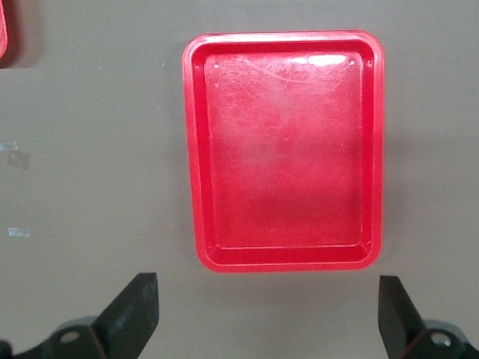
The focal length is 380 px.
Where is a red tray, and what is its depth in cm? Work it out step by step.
Pixel: (285, 107)
Edge pixels: (282, 33), (288, 270)
Apparent span = √((288 - 282)² + (270 - 33)²) = 237 px
Real span ≈ 32.8 cm
Depth = focal length · real span / apparent span = 380 · 32.8 / 237 = 52.6 cm
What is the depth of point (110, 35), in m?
0.513
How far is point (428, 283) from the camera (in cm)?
57.6
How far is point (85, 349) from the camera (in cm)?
10.2
